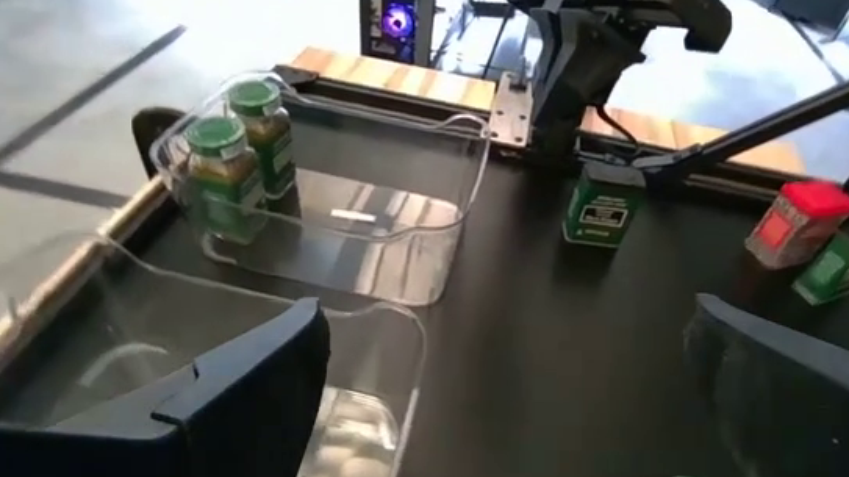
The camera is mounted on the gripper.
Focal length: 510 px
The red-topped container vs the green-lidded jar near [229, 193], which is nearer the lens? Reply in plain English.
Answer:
Of the two, the red-topped container and the green-lidded jar near [229, 193], the one nearest the camera is the green-lidded jar.
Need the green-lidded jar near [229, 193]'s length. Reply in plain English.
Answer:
Measured end to end, the green-lidded jar near [229, 193] is approximately 0.107 metres.
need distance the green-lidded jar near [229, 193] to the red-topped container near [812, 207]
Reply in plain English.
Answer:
The direct distance between the green-lidded jar near [229, 193] and the red-topped container near [812, 207] works out to 0.538 metres.
